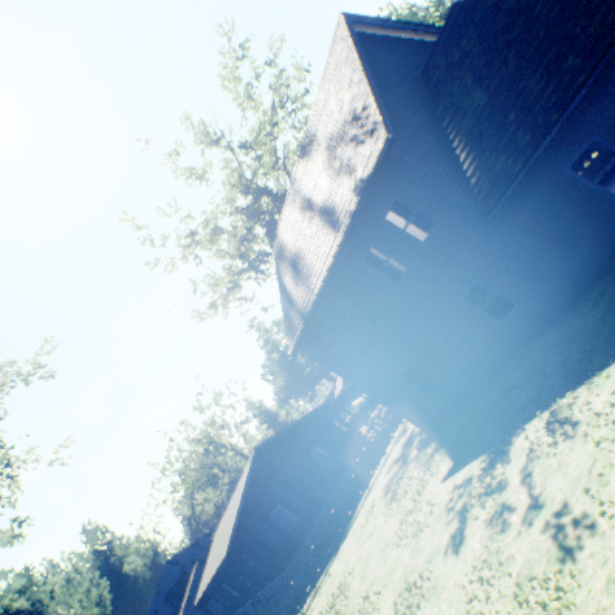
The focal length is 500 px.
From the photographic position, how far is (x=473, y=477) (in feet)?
41.0

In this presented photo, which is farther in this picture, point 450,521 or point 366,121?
point 366,121

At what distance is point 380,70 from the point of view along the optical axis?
59.3 feet

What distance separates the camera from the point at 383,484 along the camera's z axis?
2283 centimetres

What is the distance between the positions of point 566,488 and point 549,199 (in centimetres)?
818

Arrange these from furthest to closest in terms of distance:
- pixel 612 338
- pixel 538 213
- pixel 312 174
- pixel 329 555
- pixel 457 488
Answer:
pixel 329 555
pixel 312 174
pixel 538 213
pixel 457 488
pixel 612 338

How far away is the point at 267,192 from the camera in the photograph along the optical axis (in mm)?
35169

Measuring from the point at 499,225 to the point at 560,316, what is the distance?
3.24 m

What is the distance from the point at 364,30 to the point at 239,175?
15581 mm

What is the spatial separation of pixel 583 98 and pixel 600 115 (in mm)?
715

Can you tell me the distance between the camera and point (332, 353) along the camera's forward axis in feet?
74.3

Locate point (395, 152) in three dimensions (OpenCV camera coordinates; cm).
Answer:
(256, -435, 1513)

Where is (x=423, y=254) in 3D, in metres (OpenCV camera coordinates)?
(3.76, -1.58, 16.41)

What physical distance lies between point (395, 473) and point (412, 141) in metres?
13.9

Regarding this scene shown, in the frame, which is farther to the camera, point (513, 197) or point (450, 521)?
point (513, 197)

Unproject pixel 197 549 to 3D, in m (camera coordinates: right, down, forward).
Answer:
(-13.26, 29.35, 56.37)

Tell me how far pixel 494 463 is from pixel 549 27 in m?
10.5

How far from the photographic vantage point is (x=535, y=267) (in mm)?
14754

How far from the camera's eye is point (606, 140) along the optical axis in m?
12.2

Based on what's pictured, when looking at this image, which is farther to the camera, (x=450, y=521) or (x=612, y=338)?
(x=450, y=521)

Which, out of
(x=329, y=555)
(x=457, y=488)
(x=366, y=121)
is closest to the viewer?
(x=457, y=488)

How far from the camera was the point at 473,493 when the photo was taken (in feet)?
38.7

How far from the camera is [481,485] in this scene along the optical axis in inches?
453
